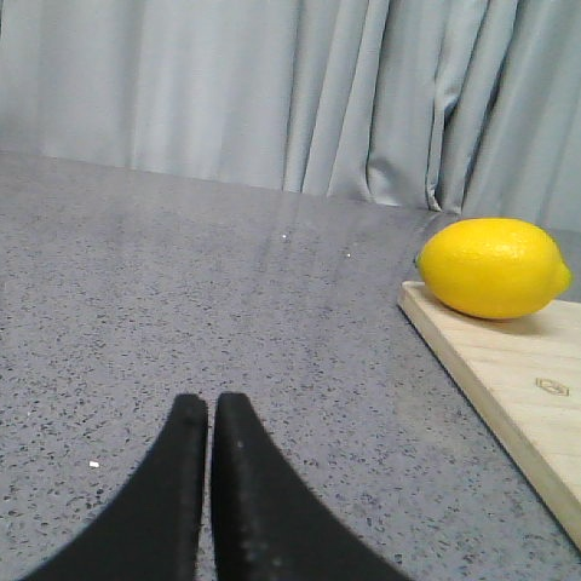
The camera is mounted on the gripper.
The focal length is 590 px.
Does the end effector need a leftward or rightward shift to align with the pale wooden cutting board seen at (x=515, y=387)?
right
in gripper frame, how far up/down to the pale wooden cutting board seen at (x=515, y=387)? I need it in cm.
down 9.8
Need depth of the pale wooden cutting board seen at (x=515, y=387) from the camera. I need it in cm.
31.5
